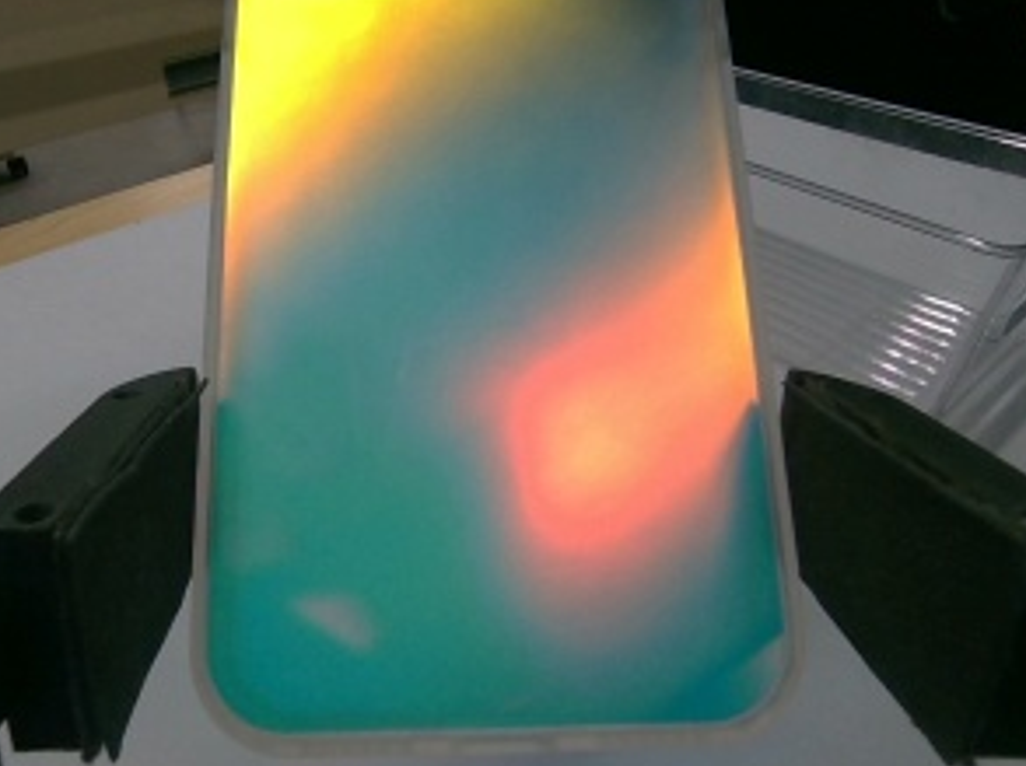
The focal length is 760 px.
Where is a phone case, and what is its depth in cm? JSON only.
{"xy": [488, 351], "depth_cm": 9.6}
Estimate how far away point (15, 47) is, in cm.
123.6
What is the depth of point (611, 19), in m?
0.120
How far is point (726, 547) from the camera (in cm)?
8.8
